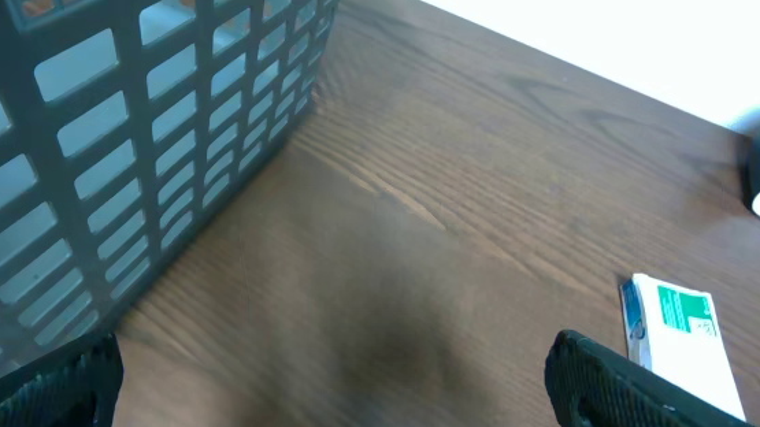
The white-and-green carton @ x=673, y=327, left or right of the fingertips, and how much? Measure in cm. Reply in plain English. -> Centering the tool tip on the white-and-green carton @ x=673, y=327 calls for a sideways translation of 23.2 centimetres to the right.
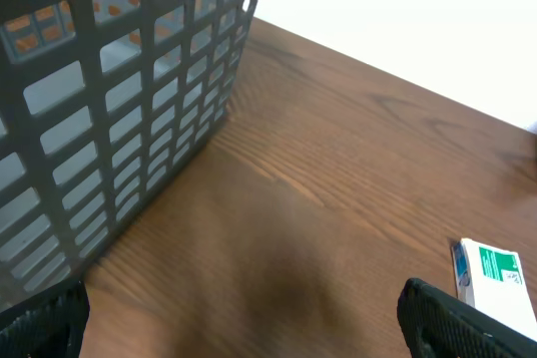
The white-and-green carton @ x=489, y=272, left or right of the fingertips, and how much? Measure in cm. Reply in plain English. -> Centering the tool tip on the white-and-green carton @ x=489, y=272 calls for a sideways translation of 23.3 centimetres to the right.
